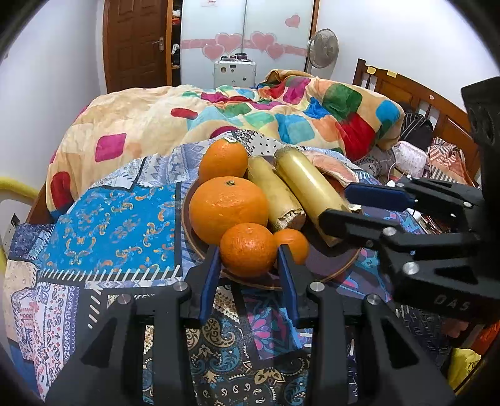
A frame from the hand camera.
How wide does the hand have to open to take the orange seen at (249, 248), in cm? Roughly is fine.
3 cm
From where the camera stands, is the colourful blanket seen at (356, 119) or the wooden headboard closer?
the colourful blanket
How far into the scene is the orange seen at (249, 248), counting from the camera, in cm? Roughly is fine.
11 cm
